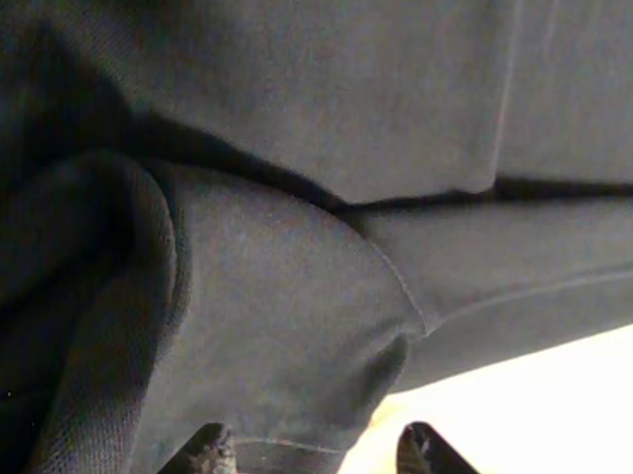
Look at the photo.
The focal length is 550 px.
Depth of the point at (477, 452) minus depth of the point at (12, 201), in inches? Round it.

8 inches

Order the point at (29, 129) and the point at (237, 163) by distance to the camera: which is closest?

the point at (29, 129)

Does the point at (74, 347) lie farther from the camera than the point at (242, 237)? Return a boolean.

false

